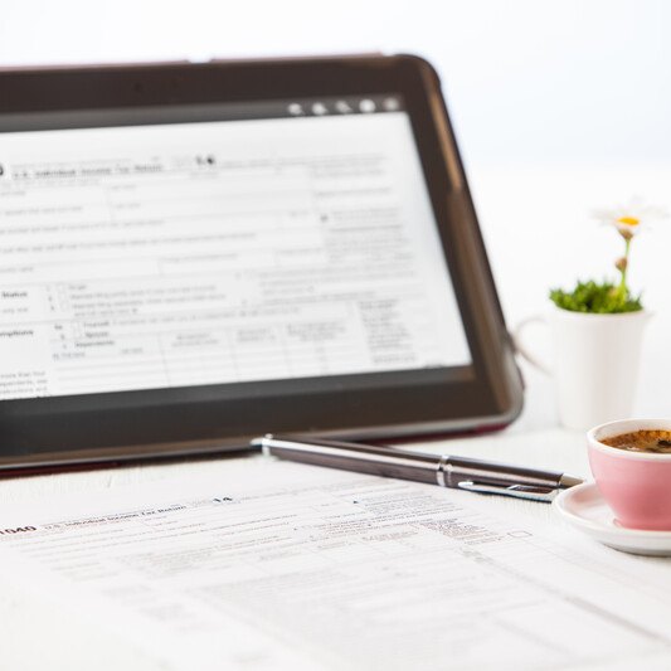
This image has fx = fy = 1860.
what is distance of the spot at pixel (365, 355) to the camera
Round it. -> 82 centimeters
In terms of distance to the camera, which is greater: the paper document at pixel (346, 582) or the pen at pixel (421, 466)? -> the pen
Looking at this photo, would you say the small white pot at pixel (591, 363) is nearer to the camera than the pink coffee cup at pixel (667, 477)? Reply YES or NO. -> NO
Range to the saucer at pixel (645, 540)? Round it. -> 65 centimeters
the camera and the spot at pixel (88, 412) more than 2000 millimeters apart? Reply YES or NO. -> NO
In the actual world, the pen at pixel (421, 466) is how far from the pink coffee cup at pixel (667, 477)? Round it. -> 12 centimeters
